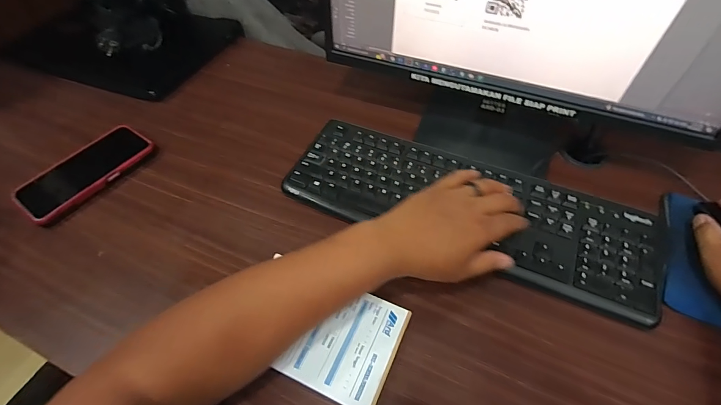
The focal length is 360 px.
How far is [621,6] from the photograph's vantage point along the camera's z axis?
0.360 metres

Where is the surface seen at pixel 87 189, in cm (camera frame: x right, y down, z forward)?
(-36.1, -1.7, 47.6)

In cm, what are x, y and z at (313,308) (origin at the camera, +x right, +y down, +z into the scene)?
(-4.1, 9.3, 31.3)

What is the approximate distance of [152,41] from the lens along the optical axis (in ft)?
2.137

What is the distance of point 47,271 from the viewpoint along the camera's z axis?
412 mm

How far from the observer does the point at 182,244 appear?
43.1cm

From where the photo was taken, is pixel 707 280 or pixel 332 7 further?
pixel 332 7

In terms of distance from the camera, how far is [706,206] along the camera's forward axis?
0.435 m

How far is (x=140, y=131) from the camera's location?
21.59 inches

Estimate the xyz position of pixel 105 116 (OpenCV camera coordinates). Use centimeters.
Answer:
(-39.9, -13.5, 56.4)

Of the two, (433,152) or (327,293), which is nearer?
(327,293)

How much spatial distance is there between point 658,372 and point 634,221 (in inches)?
6.52

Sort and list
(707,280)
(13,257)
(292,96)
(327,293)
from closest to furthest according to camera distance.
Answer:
(327,293) → (707,280) → (13,257) → (292,96)

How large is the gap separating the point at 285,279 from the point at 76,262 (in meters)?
0.286

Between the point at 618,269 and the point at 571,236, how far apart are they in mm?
55

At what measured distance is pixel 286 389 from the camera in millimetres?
334

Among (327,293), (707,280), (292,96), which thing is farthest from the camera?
(292,96)

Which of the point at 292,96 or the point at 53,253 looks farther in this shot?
the point at 292,96

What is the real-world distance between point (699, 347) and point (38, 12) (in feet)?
4.452

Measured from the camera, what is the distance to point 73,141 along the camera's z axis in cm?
54.4

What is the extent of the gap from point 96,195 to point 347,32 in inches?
15.91

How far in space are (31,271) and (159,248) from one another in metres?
0.143

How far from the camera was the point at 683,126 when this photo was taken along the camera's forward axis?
1.358 feet
